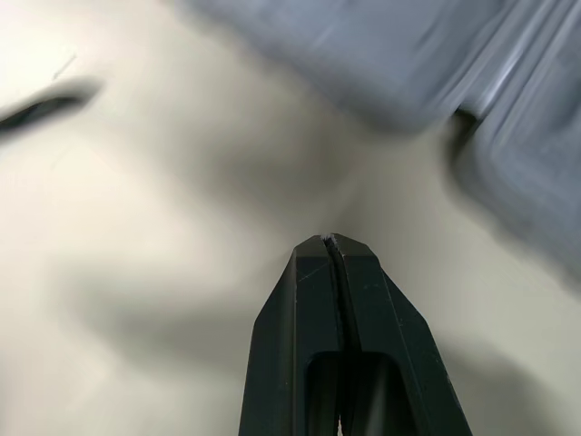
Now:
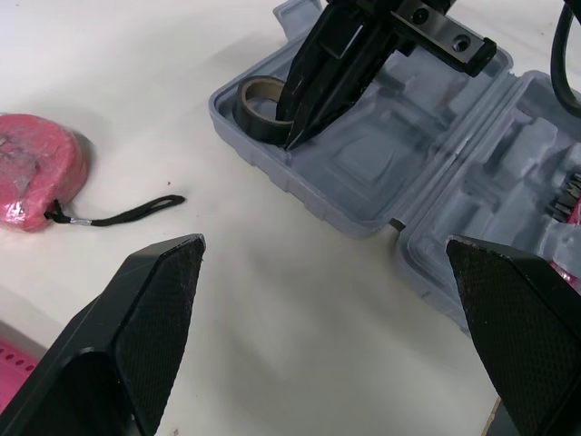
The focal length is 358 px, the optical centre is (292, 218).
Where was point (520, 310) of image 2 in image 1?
on the gripper
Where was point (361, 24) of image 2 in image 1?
out of view
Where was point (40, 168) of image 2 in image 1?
out of view
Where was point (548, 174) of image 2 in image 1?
out of view
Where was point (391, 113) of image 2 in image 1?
out of view
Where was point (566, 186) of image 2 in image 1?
out of view
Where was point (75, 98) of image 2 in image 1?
out of view
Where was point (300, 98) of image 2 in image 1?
out of view
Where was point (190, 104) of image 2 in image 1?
out of view
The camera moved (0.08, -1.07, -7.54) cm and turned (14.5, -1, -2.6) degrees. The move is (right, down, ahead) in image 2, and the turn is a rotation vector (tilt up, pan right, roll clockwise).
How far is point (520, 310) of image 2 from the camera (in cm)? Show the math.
Same point in image 1: it moves with the camera, so can't triangulate
Estimated depth ≈ 7.1 cm
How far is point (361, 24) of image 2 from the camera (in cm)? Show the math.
Same point in image 1: out of view, so can't triangulate
Estimated depth ≈ 15.1 cm
